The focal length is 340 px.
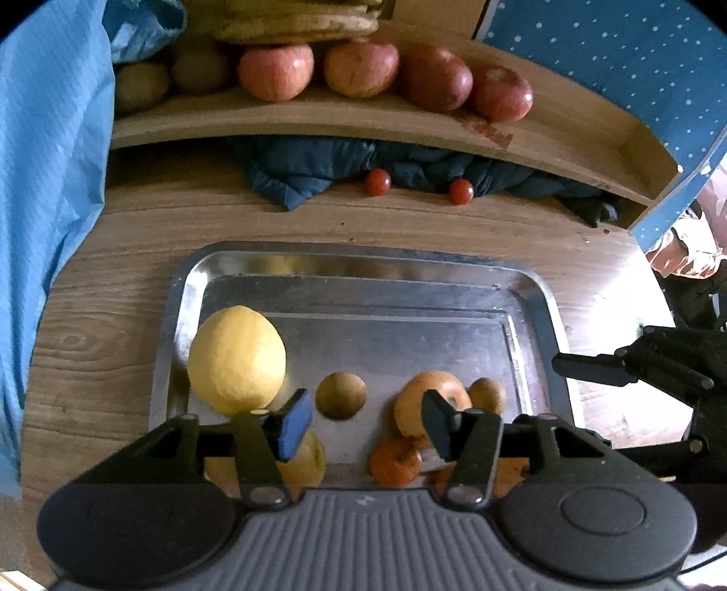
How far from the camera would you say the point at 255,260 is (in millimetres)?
236

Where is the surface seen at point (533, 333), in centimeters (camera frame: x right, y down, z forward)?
(14.4, 1.7, 26.3)

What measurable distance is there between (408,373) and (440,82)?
24.6cm

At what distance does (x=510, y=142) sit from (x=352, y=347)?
0.250 meters

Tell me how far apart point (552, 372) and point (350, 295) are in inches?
6.91

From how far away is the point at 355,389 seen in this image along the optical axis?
0.195m

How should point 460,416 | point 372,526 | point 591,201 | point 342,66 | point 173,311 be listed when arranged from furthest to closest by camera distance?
point 591,201, point 342,66, point 173,311, point 460,416, point 372,526

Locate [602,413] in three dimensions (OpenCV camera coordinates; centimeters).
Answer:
(21.5, 9.0, 24.1)

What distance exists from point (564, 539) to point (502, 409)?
179mm

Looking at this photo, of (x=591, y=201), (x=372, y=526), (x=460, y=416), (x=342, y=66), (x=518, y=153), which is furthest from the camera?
(x=591, y=201)

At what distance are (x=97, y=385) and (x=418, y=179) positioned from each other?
32.5cm

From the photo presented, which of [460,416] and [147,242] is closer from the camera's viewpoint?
[460,416]

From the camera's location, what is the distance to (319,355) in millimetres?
224

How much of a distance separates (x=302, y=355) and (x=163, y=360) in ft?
0.306

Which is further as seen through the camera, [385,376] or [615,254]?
[615,254]

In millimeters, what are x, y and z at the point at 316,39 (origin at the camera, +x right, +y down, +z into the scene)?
(-38, -210, 194)

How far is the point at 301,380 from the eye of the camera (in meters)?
0.215

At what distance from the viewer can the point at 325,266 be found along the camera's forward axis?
0.808ft

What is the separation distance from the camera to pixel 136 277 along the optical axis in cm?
22.1

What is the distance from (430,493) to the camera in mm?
59

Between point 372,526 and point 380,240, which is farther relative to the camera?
point 380,240

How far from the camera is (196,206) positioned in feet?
0.861

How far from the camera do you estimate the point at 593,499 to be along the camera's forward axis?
1.86 inches
